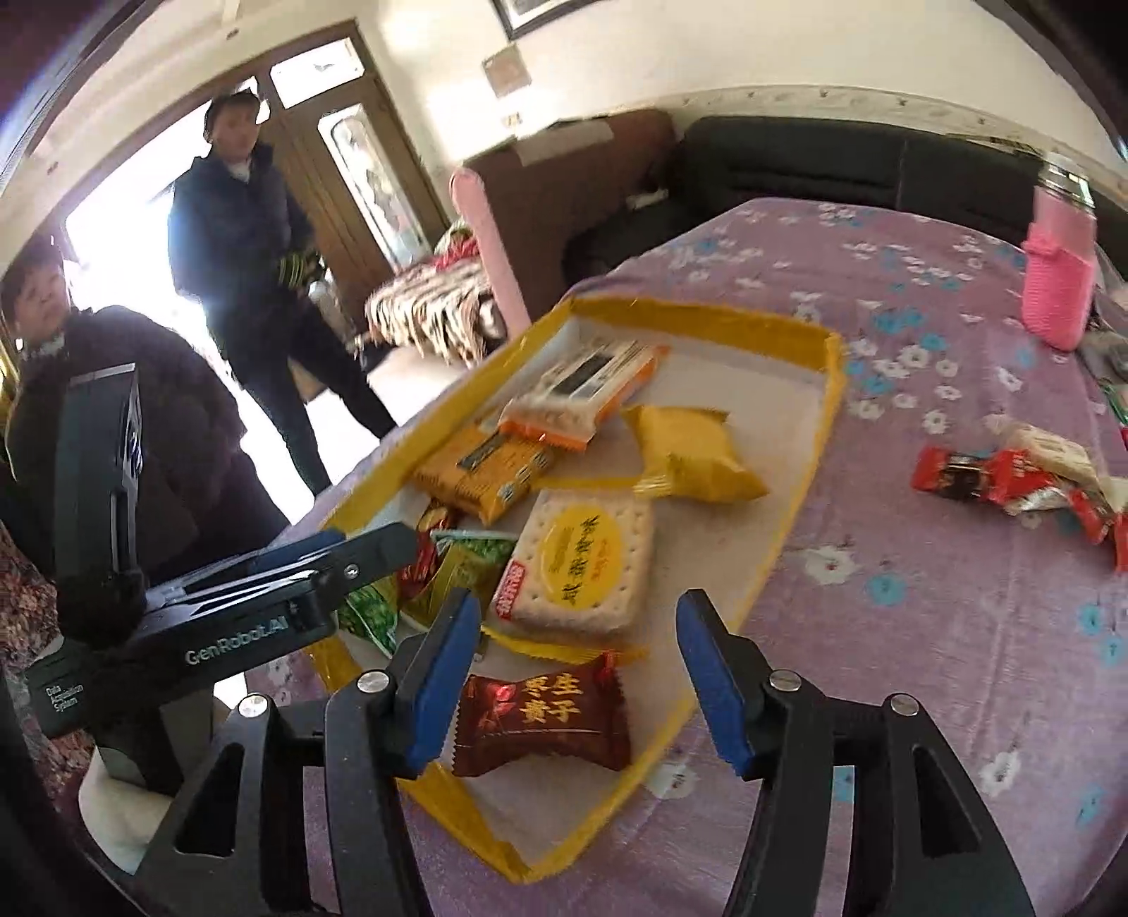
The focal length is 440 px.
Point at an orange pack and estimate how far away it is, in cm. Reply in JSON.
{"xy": [483, 468], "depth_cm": 24.9}
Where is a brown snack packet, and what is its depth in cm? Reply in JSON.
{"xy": [543, 719], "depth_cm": 14.3}
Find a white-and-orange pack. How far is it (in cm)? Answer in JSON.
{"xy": [584, 392], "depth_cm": 25.7}
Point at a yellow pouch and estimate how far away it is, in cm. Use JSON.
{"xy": [695, 455], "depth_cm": 19.4}
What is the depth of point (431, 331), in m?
1.858
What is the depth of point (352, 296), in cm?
249.7
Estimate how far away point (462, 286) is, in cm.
172.3
